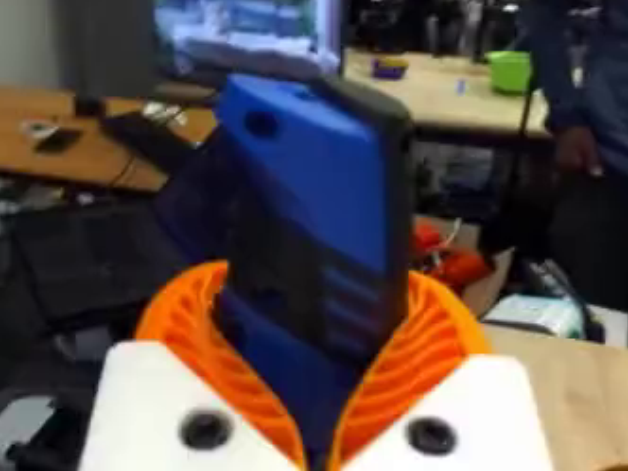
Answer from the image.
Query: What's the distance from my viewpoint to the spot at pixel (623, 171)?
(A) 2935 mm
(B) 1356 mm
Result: B
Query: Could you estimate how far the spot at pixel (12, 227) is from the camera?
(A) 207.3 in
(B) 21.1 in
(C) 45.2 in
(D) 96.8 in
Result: C
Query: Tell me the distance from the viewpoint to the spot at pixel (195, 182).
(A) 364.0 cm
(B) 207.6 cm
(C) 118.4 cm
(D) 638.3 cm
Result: C
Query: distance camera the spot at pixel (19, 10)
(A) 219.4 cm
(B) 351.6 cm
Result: B
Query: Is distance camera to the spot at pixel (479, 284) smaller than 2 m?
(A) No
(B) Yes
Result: B
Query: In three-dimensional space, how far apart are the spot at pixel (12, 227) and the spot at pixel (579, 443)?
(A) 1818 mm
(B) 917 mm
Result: B
